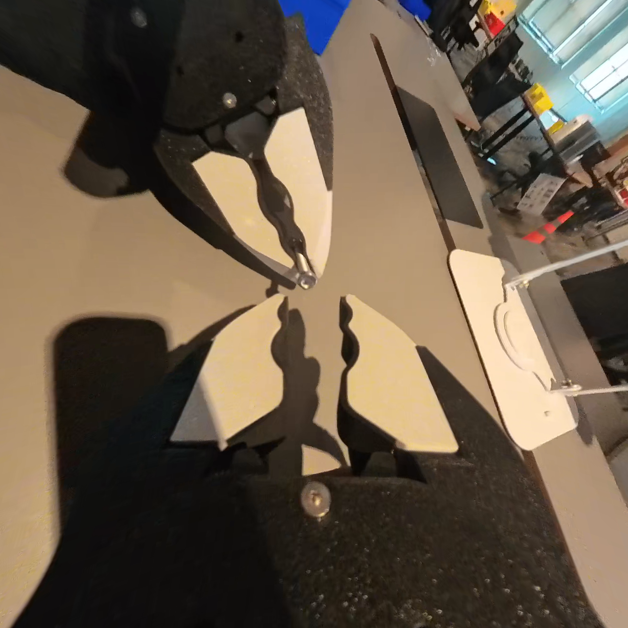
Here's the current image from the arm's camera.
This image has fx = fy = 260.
- camera proximity pixel (x=47, y=385) vs pixel (x=607, y=491): pixel (x=47, y=385)
- pixel (x=317, y=560)-pixel (x=422, y=337) closer to camera: pixel (x=317, y=560)
- pixel (x=270, y=225) z distance from camera: 15.5 centimetres
- pixel (x=277, y=201) to pixel (x=317, y=560) straight line: 22.4 centimetres
- pixel (x=408, y=488) depth estimate: 5.0 centimetres
